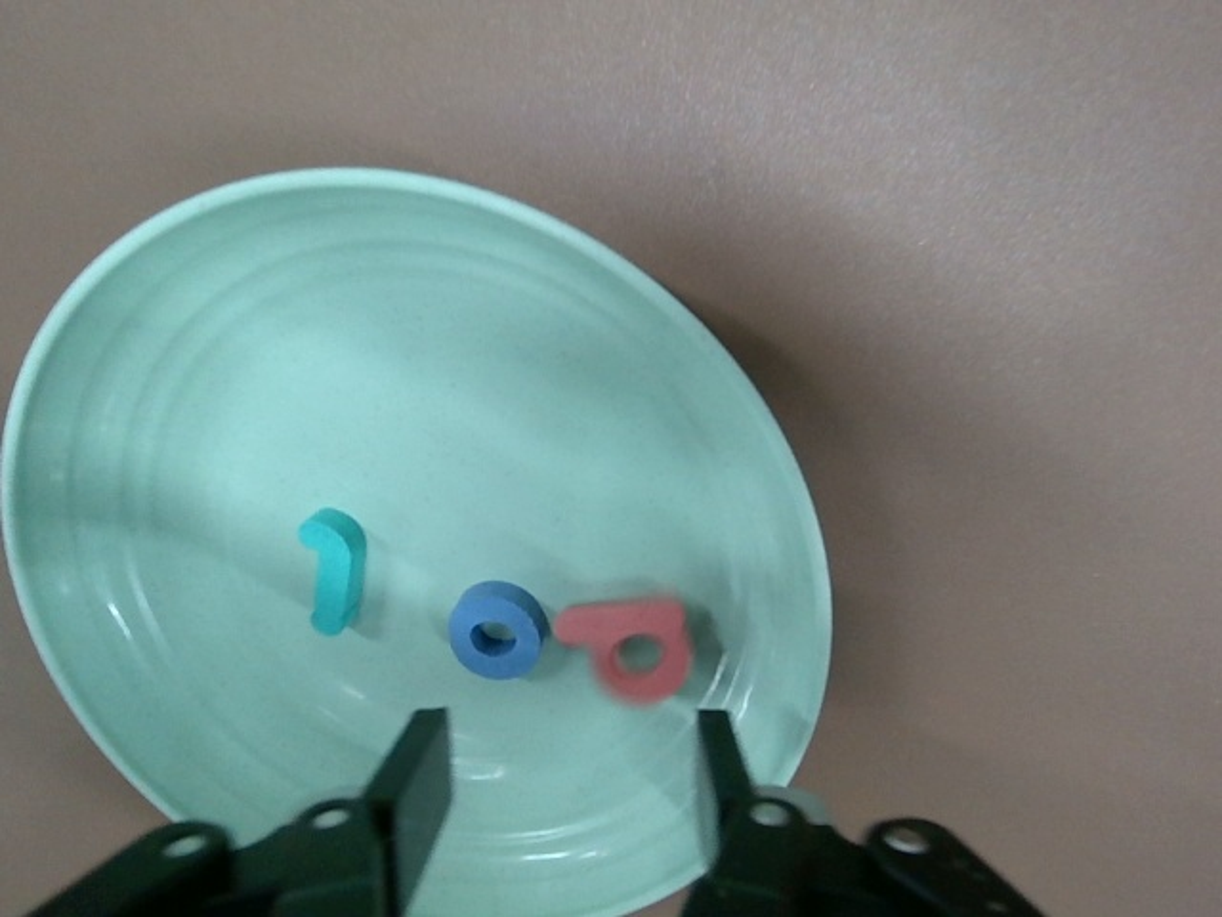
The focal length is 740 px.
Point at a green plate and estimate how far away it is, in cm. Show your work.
Position in the image: (228, 306)
Edge pixels: (19, 378), (820, 704)
Apparent size = sqrt((820 - 19)^2 + (704 - 378)^2) = 865 px
Physical size ≈ 19.1 cm
Distance from the camera = focal length * physical size / apparent size = 740 * 19.1 / 865 = 16.3 cm
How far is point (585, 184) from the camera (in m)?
0.160
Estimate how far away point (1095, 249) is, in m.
0.150
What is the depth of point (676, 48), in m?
0.149
